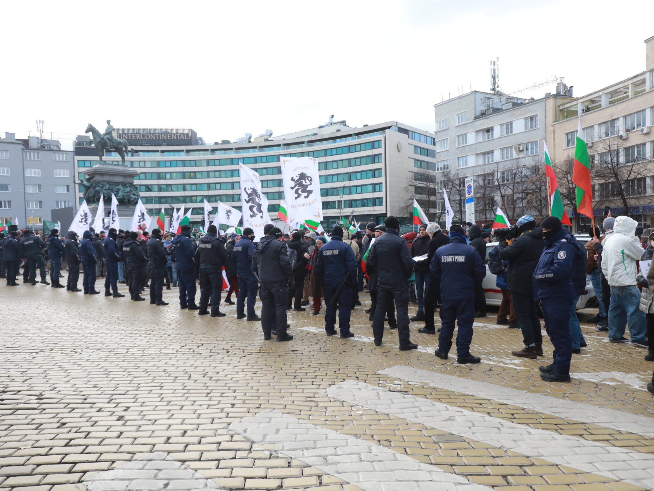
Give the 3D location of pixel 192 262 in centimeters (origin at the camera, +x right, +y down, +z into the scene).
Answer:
(-336, 44, 1178)

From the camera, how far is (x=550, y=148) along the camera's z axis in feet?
181

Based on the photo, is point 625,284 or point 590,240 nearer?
point 625,284

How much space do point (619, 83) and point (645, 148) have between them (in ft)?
28.2

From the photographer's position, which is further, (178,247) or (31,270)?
(31,270)

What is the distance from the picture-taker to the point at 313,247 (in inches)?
480

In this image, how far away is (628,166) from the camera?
41070 mm

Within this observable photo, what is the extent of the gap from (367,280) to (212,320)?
349cm

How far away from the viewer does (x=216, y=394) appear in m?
5.18

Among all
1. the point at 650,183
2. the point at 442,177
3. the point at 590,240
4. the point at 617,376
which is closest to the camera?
the point at 617,376

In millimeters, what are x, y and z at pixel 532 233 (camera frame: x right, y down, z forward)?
(3006, -182, 7016)

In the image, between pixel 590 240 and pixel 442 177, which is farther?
pixel 442 177

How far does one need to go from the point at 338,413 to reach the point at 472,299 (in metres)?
2.97

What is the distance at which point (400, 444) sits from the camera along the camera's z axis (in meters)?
3.90

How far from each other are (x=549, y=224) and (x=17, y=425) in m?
6.19

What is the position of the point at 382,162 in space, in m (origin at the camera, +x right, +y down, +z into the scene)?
(9.12, -13.76, 78.91)

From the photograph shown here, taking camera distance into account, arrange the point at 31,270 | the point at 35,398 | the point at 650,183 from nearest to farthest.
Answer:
the point at 35,398, the point at 31,270, the point at 650,183

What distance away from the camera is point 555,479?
3346 mm

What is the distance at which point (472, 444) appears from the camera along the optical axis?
3.91 metres

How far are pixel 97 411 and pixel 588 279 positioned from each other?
9427mm

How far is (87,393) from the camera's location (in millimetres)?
5174

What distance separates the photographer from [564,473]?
3415 mm

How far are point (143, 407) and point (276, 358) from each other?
8.10 feet
